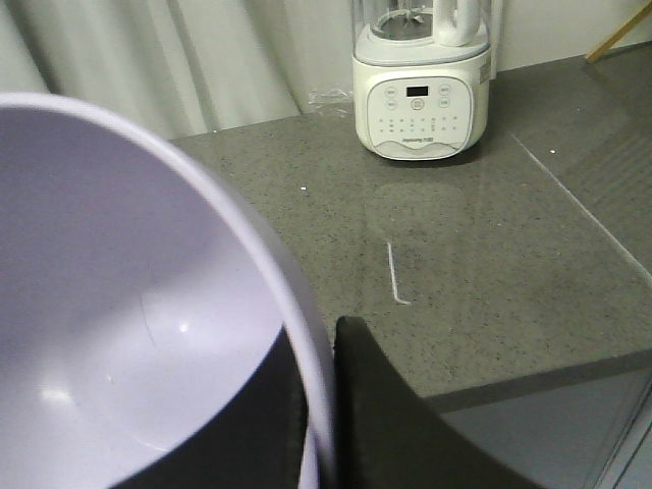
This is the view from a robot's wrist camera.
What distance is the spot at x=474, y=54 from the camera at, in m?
roughly 0.685 m
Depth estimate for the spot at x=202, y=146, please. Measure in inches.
roughly 36.6 in
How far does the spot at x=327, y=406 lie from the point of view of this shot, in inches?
roughly 3.4 in
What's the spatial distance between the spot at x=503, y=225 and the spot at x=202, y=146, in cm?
roughly 55.4 cm
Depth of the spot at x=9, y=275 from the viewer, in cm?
roughly 14.6 cm
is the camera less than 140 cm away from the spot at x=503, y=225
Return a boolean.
true
